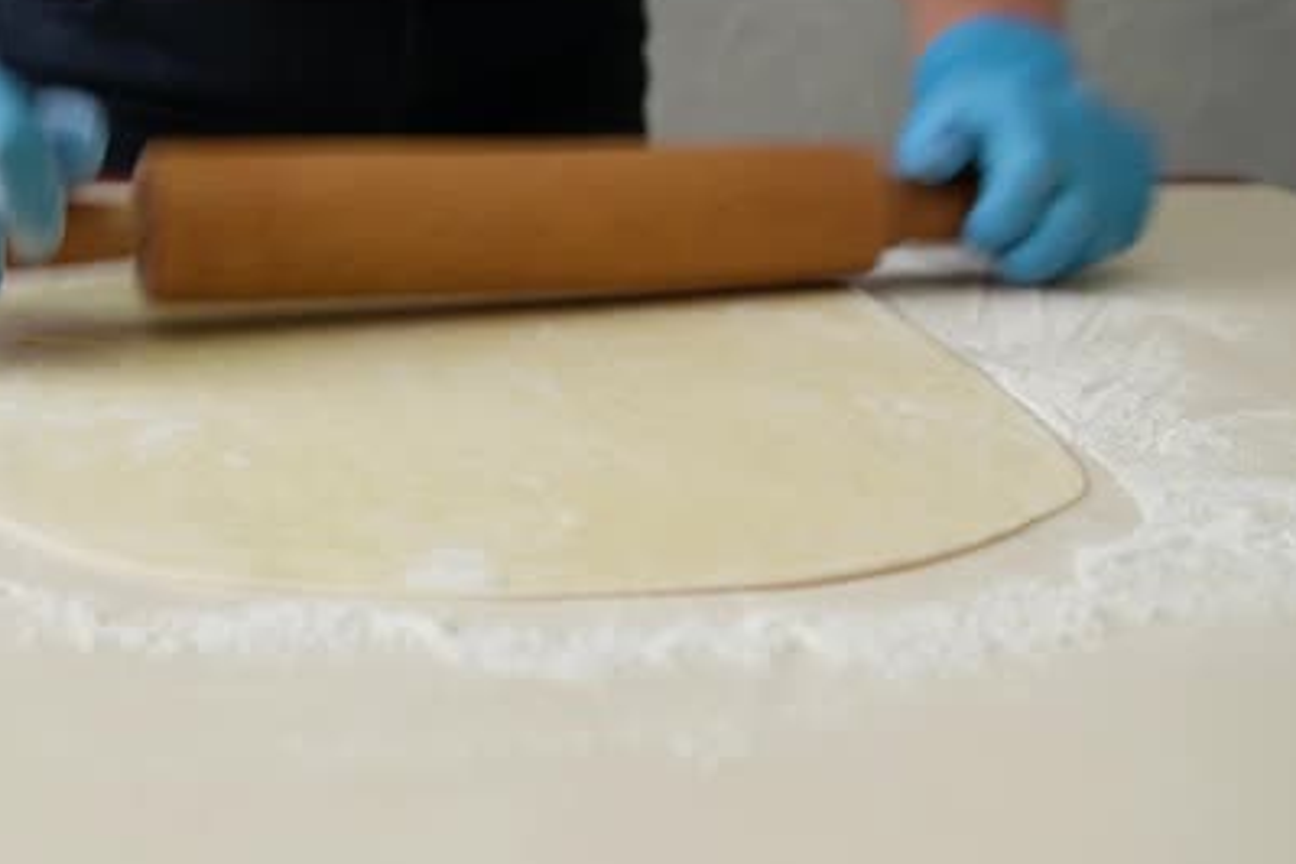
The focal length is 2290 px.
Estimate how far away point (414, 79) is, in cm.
108.6
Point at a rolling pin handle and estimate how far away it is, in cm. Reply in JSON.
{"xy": [99, 225], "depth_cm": 89.0}
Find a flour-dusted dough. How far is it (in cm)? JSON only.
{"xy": [469, 446], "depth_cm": 77.2}
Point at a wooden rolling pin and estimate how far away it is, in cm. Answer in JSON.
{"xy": [501, 219], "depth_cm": 91.0}
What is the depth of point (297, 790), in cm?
60.7
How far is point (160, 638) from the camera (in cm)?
66.9
